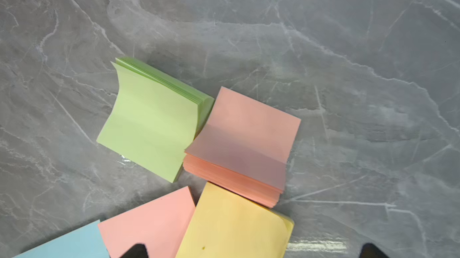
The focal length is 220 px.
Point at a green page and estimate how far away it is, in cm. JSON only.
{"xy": [153, 125], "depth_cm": 19.4}
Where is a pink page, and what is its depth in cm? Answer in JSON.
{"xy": [153, 225], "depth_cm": 18.4}
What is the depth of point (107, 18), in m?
0.22
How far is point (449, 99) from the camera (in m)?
0.20
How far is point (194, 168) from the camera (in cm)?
17.1
